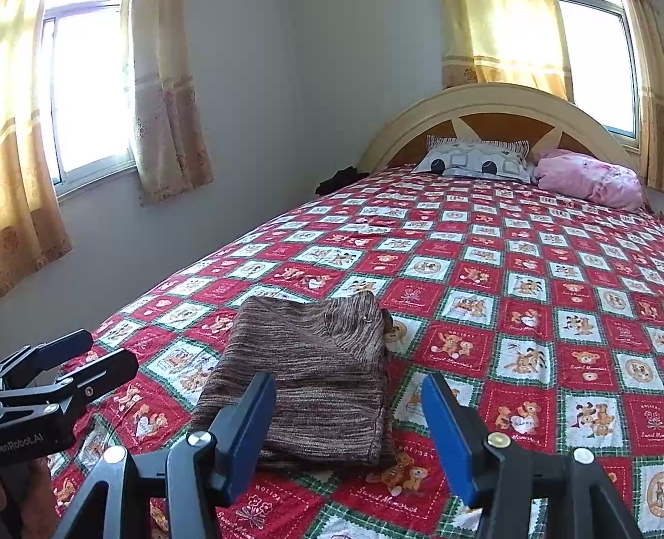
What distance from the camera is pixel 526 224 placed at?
29.65 inches

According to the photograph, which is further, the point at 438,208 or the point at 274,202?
the point at 274,202

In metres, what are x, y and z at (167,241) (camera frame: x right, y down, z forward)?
(-0.836, -0.159, 1.404)

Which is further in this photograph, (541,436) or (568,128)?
(568,128)

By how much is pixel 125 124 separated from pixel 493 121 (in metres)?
1.930

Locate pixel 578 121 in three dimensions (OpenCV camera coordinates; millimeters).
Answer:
(1345, -879, 1151)

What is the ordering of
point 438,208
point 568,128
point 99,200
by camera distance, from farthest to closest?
1. point 568,128
2. point 99,200
3. point 438,208

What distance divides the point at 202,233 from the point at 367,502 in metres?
1.612

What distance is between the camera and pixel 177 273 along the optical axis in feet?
2.392

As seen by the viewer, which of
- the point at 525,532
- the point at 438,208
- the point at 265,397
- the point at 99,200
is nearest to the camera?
the point at 525,532

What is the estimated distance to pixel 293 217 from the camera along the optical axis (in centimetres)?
101.6

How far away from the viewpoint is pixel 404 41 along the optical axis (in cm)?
153.4

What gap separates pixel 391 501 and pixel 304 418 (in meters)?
0.114

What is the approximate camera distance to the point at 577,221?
76.8 centimetres

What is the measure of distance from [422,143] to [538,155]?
71.3cm

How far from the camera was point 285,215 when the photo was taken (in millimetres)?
1071

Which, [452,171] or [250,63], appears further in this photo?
[250,63]

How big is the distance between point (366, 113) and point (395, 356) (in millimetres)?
1920

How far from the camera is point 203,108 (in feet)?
4.672

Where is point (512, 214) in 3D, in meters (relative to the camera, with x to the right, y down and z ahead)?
(0.560, -0.184, 0.835)

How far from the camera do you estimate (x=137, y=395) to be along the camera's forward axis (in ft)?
1.083

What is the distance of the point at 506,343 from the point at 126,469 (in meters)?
0.417

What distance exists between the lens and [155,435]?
27.6 centimetres
